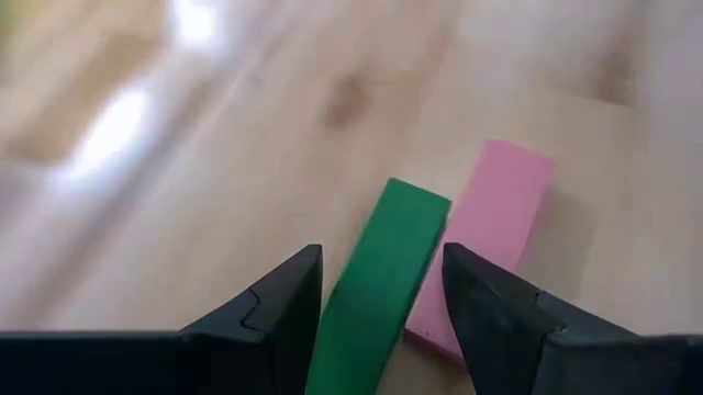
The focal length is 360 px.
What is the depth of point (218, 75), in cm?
17.0
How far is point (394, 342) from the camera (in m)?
0.106
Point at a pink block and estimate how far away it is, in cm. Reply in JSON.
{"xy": [482, 244], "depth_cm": 10.8}
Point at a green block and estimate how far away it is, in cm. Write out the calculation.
Position in the image: (378, 279)
Edges: (338, 280), (410, 310)
Apparent size = sqrt((410 - 338)**2 + (310 - 280)**2) = 78 px
True size ~ 2.4 cm
Depth = focal length * true size / apparent size = 360 * 2.4 / 78 = 11.1 cm
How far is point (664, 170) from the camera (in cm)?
12.9
